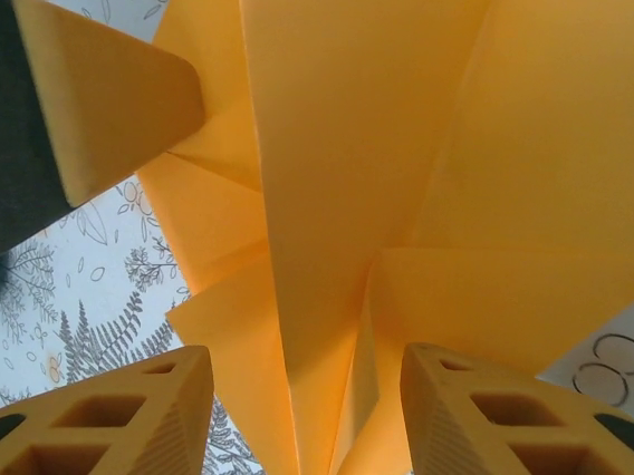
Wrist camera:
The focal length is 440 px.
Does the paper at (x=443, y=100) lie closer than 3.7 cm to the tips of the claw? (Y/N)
N
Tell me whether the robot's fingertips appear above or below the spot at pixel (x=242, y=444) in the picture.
above
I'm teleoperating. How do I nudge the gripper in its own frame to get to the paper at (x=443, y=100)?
right: 3.1 cm, up: 5.0 cm and forward: 3.0 cm
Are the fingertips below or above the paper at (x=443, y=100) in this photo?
below
